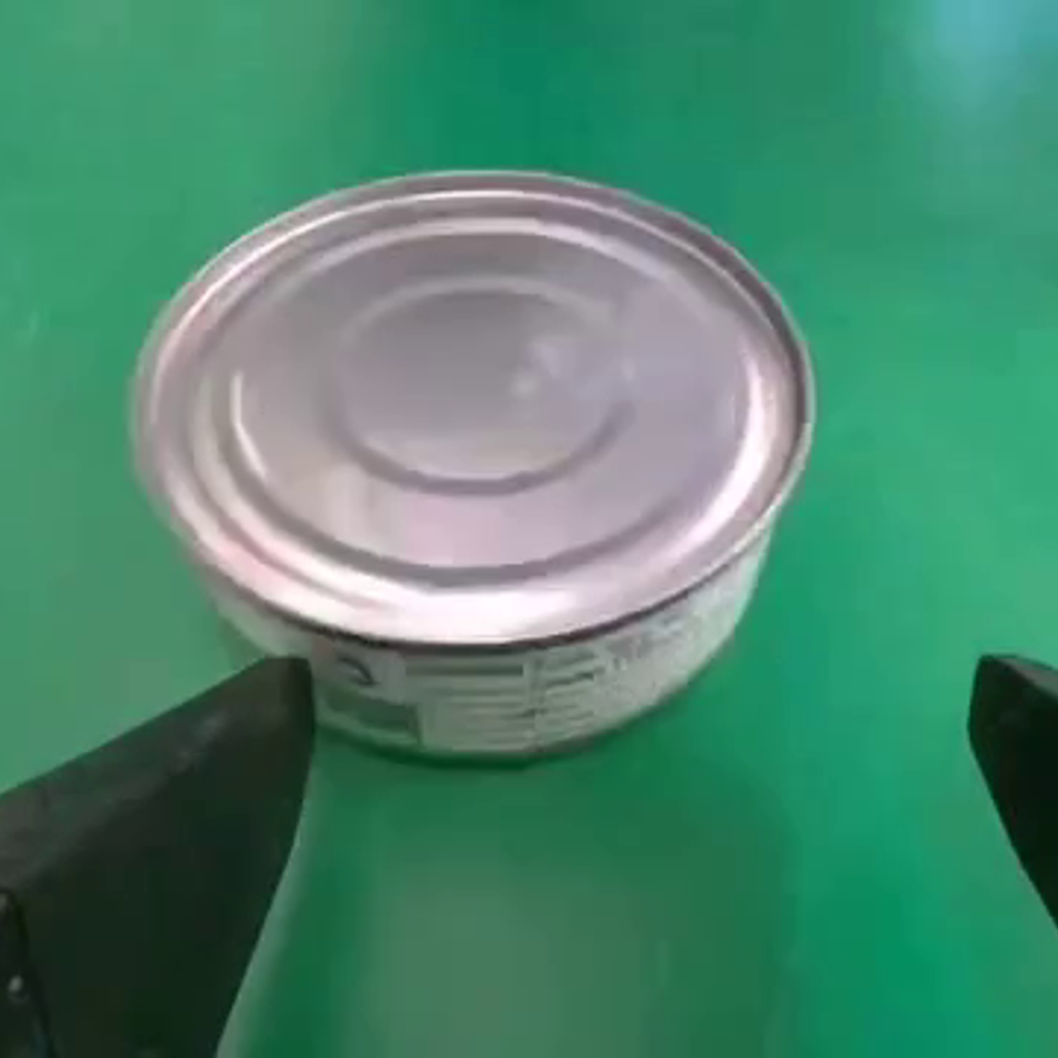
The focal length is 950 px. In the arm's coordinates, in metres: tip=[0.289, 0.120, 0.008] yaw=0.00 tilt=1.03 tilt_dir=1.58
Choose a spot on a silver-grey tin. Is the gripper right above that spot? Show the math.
Silver-grey tin: pixel (477, 392)
Where the gripper would land: (648, 694)
Error right in the picture ~ -0.020 m
Error up in the picture ~ 0.032 m
Picture right, in the arm's axes = (cos(yaw), sin(yaw)) = (cos(0.00), sin(0.00)) = (1.000, 0.000)
Picture up, in the arm's axes = (-sin(yaw), cos(yaw)) = (0.000, 1.000)
Move = error right * picture right + error up * picture up = -0.020 * (1.000, 0.000) + 0.032 * (0.000, 1.000) = (-0.020, 0.032) m
Target = tip + move = (0.289, 0.120) + (-0.020, 0.032) = (0.269, 0.152) m
Distance to move = sqrt((-0.020)**2 + 0.032**2) = 0.038 m
Lined up (within 0.02 m)? 0.038 >= 0.02, so no
